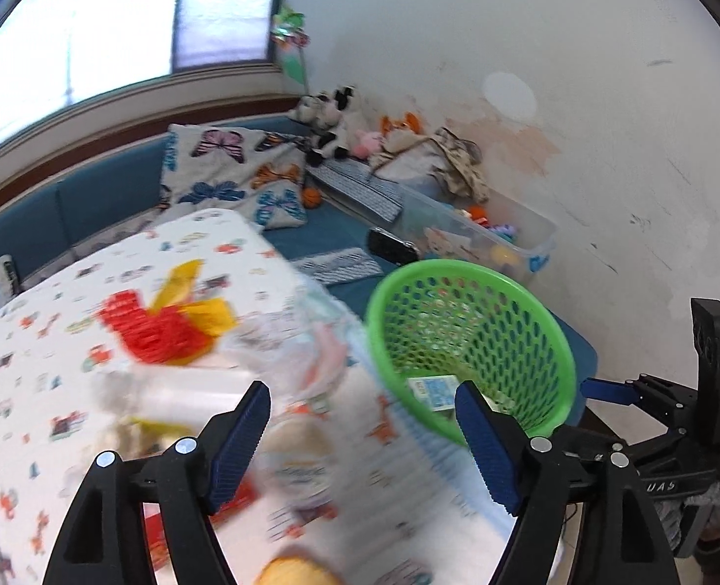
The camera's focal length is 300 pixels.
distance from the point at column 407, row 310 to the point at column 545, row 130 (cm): 74.2
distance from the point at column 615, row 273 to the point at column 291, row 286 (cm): 87.7
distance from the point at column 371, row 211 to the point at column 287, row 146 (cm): 46.9
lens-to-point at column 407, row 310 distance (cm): 42.6
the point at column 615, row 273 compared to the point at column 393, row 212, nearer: point at column 615, row 273
